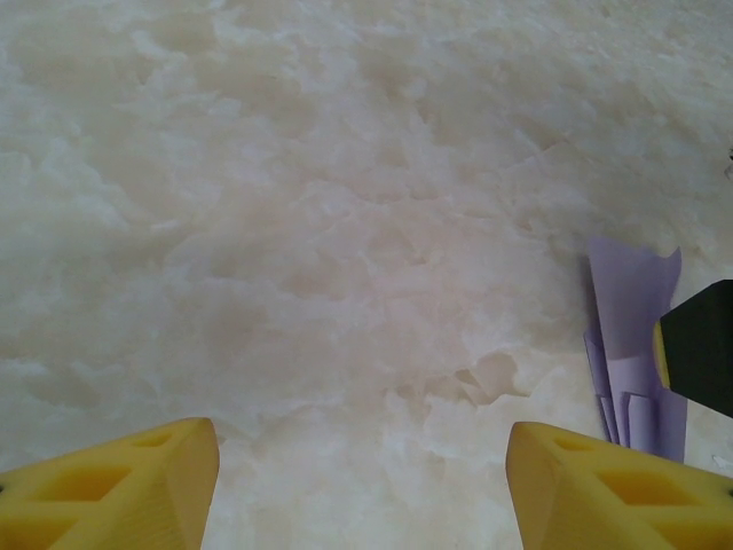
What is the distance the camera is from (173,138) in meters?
0.248

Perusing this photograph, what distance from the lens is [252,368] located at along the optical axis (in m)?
0.214

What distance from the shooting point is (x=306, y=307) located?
23.4 cm

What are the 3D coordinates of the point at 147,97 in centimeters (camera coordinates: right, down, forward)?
(-12.0, -10.3, 25.3)

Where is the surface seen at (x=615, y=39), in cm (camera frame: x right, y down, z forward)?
(24.4, -22.7, 42.3)

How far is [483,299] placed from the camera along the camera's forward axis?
0.878ft

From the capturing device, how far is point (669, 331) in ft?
0.725

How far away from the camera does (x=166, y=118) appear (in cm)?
25.2

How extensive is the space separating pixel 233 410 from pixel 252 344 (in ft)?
0.105

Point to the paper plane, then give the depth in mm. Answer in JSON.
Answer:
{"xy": [636, 304], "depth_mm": 289}

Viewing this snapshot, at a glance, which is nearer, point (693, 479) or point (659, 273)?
point (693, 479)

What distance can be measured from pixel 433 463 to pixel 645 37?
46.7cm

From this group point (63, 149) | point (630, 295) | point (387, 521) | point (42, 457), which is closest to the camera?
point (42, 457)

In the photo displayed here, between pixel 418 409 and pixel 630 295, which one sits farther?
pixel 630 295

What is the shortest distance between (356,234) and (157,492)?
20.1 centimetres

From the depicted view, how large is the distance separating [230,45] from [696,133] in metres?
0.405

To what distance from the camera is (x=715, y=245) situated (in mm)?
350

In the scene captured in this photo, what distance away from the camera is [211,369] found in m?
0.209
